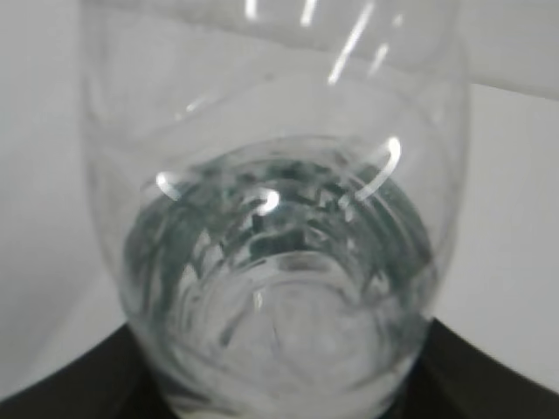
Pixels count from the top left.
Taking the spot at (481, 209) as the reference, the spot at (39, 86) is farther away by 0.061 metres.
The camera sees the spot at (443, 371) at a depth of 0.071 metres.
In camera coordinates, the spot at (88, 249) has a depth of 0.287 metres.
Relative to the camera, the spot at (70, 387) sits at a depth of 0.066 metres.
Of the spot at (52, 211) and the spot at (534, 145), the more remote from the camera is the spot at (534, 145).
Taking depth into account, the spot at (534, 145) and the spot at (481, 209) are 0.130 metres apart.
